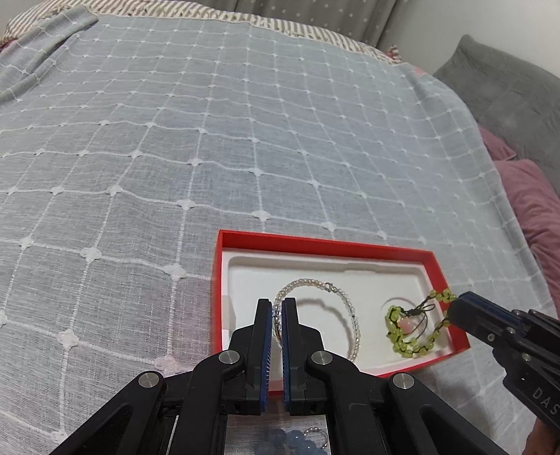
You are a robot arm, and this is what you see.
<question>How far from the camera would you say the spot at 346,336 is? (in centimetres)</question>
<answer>approximately 14.4cm</answer>
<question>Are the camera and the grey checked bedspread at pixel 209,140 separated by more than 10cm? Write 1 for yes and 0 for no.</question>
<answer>1</answer>
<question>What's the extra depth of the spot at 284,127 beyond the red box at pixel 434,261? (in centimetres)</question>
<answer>approximately 19.2cm</answer>
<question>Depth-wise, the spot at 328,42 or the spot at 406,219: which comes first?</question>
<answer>the spot at 406,219</answer>
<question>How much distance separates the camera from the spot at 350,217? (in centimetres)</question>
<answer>approximately 27.9cm</answer>
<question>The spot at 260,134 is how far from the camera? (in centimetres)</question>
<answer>approximately 33.9cm</answer>
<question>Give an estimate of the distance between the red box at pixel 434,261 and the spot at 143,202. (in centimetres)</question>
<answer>approximately 25.9cm</answer>
